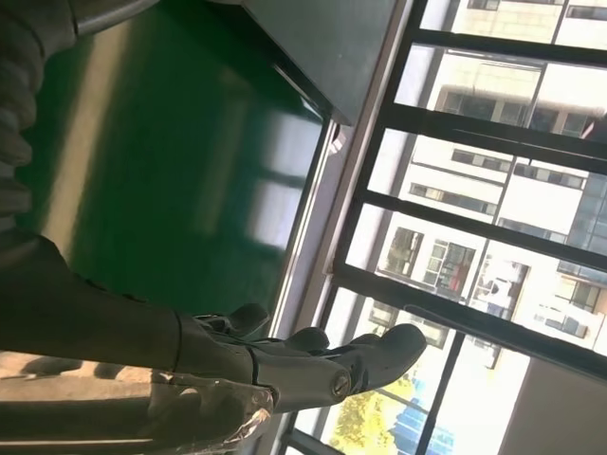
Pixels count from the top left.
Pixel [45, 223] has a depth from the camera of 0.4 metres.
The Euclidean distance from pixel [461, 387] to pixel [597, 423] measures 0.7 metres.
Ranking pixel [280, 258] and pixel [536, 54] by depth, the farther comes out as pixel [536, 54].
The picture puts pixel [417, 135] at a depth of 2.8 metres.
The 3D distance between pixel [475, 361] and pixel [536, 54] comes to 2.0 metres.
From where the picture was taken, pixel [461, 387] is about 2.5 metres away.
